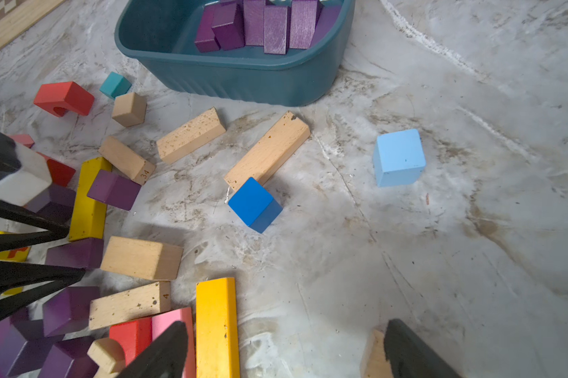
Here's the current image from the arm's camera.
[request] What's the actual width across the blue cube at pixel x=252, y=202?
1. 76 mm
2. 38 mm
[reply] 2. 38 mm
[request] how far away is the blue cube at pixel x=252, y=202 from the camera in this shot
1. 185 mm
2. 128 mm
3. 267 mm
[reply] 1. 185 mm
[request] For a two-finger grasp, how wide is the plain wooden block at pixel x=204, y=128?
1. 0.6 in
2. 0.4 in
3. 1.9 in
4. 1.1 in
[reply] 4. 1.1 in
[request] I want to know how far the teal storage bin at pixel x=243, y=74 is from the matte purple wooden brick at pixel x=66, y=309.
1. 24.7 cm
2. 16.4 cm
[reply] 1. 24.7 cm
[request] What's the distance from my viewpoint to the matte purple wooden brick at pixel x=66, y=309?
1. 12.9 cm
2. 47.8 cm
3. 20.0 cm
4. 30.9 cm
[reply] 3. 20.0 cm
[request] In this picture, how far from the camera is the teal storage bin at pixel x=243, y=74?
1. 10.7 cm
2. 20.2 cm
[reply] 2. 20.2 cm
